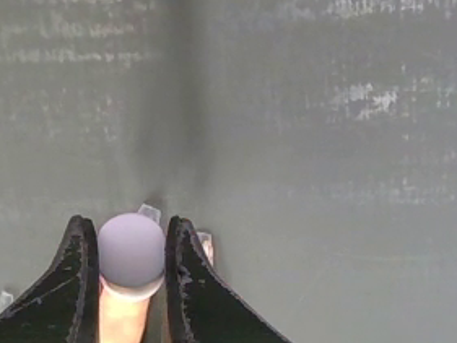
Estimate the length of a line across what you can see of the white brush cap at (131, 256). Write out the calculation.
Actual size ≈ 1.1 cm
Edges: (100, 256), (163, 256)
Apparent size = 163 - 100 = 63 px
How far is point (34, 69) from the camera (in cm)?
17.7
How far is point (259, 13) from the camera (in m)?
0.17
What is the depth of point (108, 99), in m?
0.18
